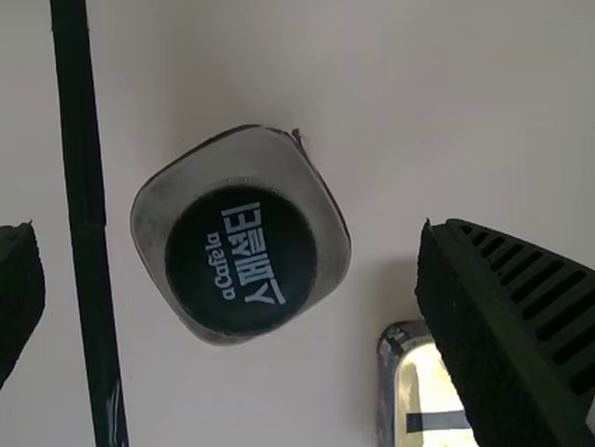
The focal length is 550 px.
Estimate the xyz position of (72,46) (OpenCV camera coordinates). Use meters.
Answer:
(-0.119, -0.093, 0.282)

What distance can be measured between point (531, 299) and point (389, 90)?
229 millimetres

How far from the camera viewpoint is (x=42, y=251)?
11.46 inches

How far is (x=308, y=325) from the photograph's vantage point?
0.310 meters

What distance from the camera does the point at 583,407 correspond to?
0.068m

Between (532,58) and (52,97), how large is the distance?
0.263m

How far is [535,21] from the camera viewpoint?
30.5 centimetres

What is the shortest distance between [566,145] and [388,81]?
4.24 inches

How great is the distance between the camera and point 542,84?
30.9 centimetres

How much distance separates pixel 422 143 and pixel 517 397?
24.4 cm

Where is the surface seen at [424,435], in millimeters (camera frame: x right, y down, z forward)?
(62, 103, 275)

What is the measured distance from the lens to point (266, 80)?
0.293m

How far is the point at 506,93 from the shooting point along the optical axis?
12.10 inches

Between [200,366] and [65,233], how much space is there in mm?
104

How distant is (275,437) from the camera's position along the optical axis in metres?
0.314

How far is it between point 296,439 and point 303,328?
6.4cm

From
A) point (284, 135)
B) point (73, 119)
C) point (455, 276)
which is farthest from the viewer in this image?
point (73, 119)

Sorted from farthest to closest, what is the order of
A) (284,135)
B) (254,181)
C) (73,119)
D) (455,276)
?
(73,119)
(284,135)
(254,181)
(455,276)

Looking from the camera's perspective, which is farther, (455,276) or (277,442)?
(277,442)

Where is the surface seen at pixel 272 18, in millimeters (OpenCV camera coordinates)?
(-14, -110, 290)

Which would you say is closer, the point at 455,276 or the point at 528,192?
the point at 455,276

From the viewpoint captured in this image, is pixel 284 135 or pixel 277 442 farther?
pixel 277 442

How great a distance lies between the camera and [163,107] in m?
0.290
